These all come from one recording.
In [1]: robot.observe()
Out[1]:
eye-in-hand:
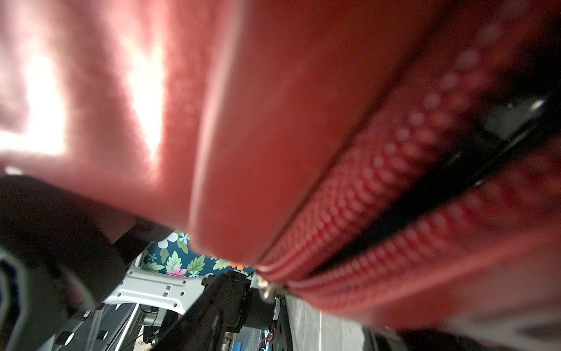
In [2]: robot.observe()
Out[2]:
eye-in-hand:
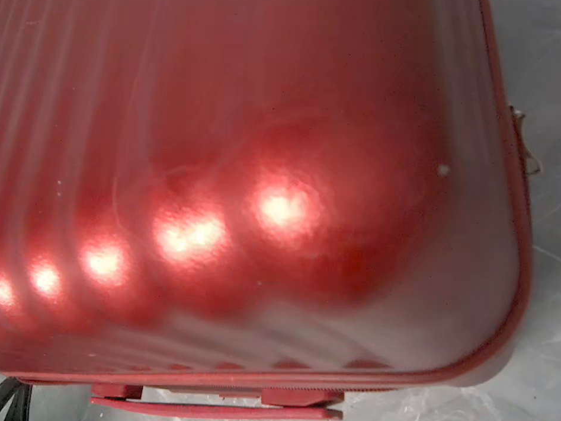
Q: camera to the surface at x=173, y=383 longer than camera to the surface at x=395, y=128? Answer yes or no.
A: Yes.
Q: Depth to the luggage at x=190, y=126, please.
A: 0.095 metres.
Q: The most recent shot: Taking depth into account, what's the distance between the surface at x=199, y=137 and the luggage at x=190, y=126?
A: 0.005 metres.
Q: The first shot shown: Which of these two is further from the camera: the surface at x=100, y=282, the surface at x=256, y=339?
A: The surface at x=256, y=339.
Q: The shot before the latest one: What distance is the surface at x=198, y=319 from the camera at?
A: 0.064 metres.
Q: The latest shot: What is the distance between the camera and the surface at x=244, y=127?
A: 0.085 metres.
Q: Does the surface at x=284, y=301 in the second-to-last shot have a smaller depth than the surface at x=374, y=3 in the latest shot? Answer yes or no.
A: No.
